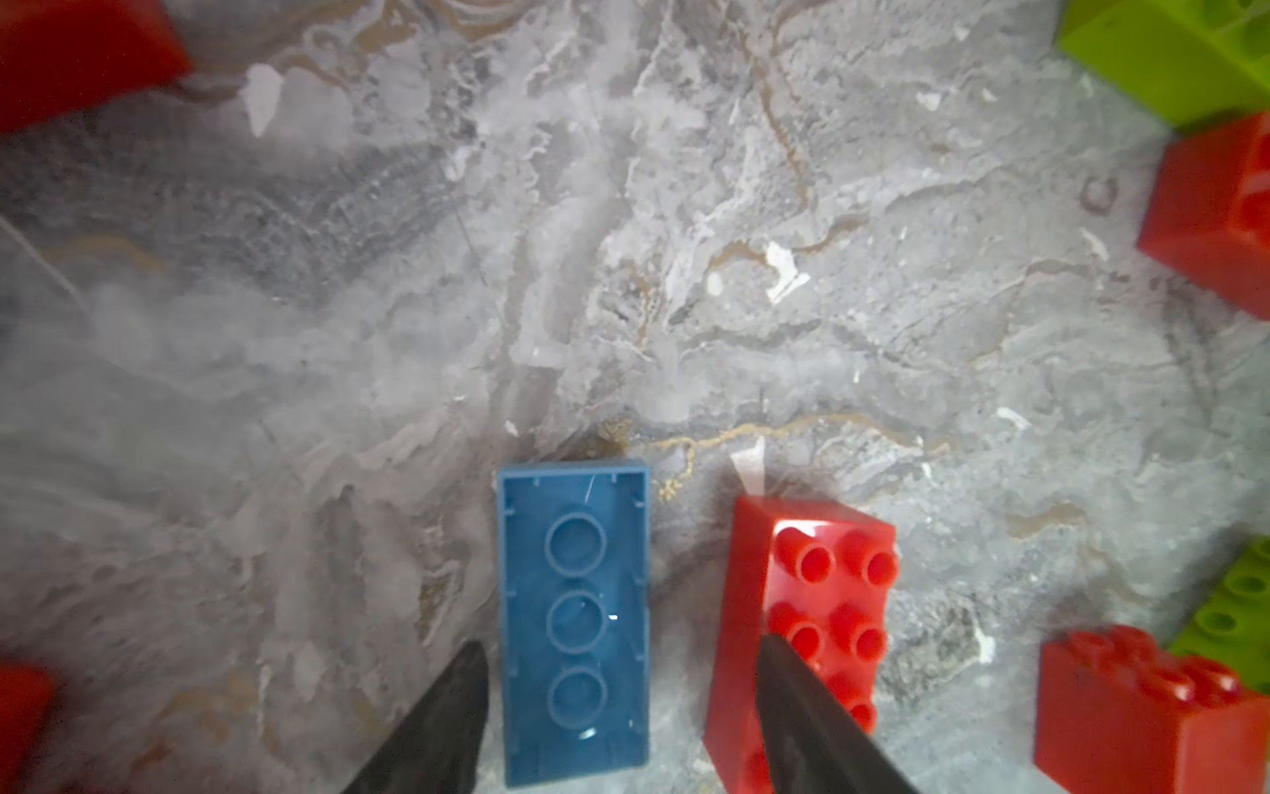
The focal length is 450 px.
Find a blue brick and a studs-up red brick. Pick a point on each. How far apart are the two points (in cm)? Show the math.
Blue brick: at (571, 508), depth ≈ 9.5 cm
Studs-up red brick: at (1148, 720), depth ≈ 11.5 cm
Offset in the image plane ≈ 15.8 cm
Depth offset = 11.5 - 9.5 = 2.0 cm
Distance = sqrt(offset in the image plane^2 + depth offset^2) = sqrt(15.8^2 + 2.0^2) = 15.9 cm
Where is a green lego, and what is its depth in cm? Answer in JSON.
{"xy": [1153, 34], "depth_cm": 11.4}
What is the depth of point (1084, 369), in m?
0.135
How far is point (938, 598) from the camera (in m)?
0.130
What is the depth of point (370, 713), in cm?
10.1
